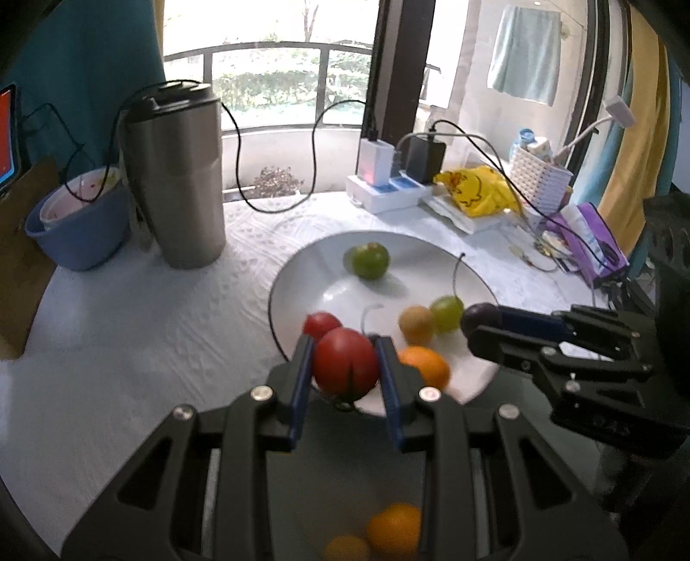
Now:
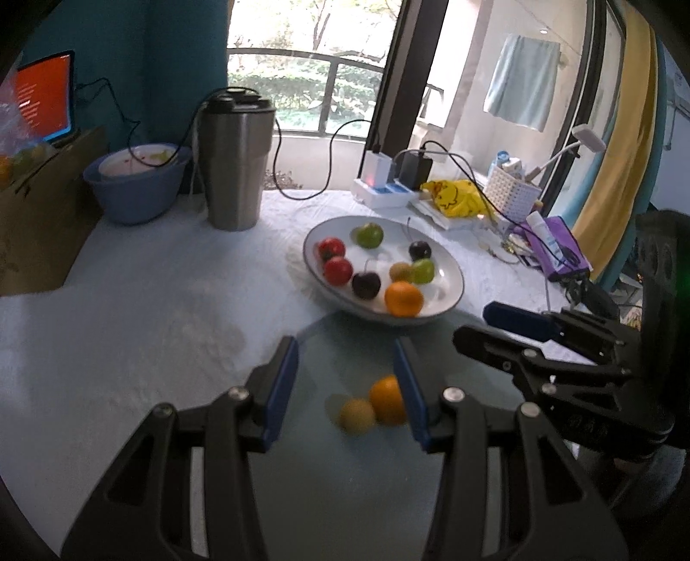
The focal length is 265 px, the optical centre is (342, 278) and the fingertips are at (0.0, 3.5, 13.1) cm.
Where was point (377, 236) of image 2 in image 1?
[380, 260]
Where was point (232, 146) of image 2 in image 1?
[167, 157]
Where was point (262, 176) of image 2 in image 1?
[218, 188]
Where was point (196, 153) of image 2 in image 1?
[125, 175]
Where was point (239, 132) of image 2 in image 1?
[174, 138]
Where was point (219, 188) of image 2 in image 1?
[161, 214]
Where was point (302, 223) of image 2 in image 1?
[280, 247]
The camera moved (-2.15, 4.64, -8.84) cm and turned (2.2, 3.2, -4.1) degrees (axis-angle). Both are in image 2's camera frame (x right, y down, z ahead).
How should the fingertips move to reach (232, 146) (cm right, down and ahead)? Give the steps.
In image 1: (167, 157)
Lens distortion: too large to triangulate
Depth by eye ≈ 23.8 cm
Right of the camera ≈ -11.6 cm
Down from the camera ≈ -14.0 cm
From the fingertips = (right, down, depth) − fingertips = (-11.6, -14.0, 23.8) − (0.0, 3.5, 13.1) = (-11.6, -17.5, 10.7) cm
If I closed now, would that point be between the fingertips? no
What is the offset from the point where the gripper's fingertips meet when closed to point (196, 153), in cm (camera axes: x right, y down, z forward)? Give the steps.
In image 1: (125, 175)
Lens distortion: too large to triangulate
Depth by eye ≈ 23.8 cm
Right of the camera ≈ -16.2 cm
Down from the camera ≈ -13.9 cm
From the fingertips = (right, down, depth) − fingertips = (-16.2, -13.9, 23.8) − (0.0, 3.5, 13.1) = (-16.2, -17.4, 10.7) cm
If I closed now, would that point be between the fingertips? no
